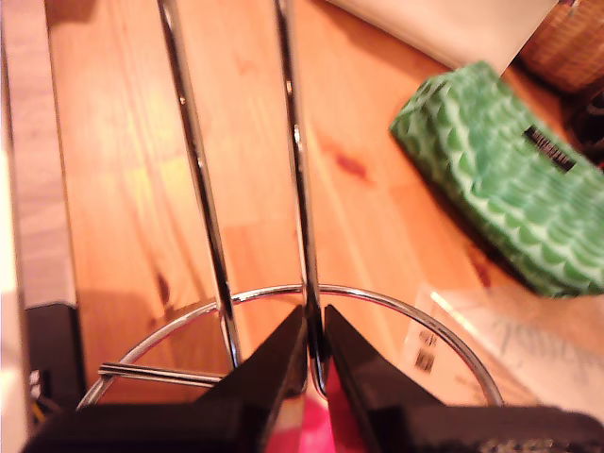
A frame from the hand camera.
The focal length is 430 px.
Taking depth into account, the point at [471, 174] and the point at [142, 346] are 255 mm apart.
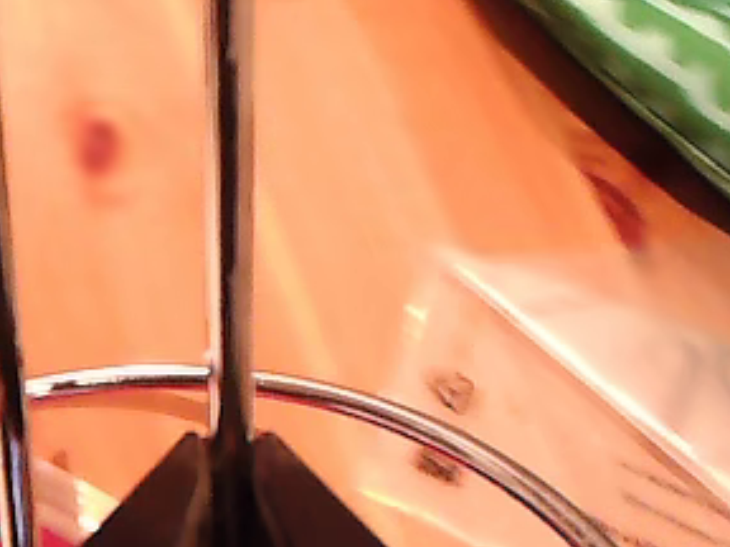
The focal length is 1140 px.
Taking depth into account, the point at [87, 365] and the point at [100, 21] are 96 mm apart.
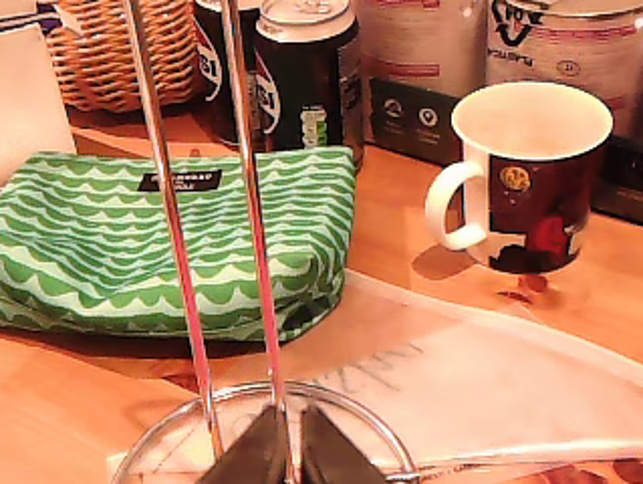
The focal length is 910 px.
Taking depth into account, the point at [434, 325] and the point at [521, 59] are 166 mm apart.
